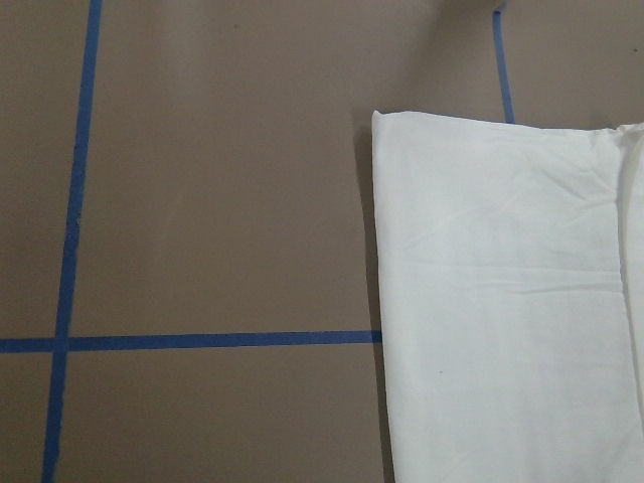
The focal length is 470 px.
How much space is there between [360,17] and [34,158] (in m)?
0.322

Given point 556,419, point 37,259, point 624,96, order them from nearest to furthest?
point 37,259 → point 556,419 → point 624,96

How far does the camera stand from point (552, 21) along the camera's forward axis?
52.3 cm

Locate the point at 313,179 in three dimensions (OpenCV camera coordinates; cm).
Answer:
(-0.8, -5.7, 40.9)

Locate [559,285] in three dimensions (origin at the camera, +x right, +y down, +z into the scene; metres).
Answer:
(0.221, 0.038, 0.436)

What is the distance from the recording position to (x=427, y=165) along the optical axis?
1.438 feet

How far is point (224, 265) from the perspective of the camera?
37.3 cm

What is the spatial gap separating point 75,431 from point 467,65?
0.473m

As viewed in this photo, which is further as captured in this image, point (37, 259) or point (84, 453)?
point (37, 259)

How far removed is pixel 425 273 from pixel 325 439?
0.523ft

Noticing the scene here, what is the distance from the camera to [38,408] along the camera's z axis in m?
0.320

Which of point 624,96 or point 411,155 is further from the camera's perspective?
point 624,96

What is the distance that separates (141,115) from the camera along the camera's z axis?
0.388 m

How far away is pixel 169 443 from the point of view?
33.2 centimetres

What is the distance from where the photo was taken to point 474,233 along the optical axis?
1.413 ft

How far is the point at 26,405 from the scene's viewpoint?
1.045 feet

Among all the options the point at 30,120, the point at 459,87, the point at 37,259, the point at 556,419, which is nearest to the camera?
the point at 37,259

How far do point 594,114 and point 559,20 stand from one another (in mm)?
117

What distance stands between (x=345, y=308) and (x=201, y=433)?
0.471 ft

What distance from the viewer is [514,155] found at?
46.4 centimetres

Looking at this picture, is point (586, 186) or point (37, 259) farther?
point (586, 186)

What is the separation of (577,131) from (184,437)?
0.474 meters

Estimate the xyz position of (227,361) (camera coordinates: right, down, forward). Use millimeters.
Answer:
(-72, 89, 355)
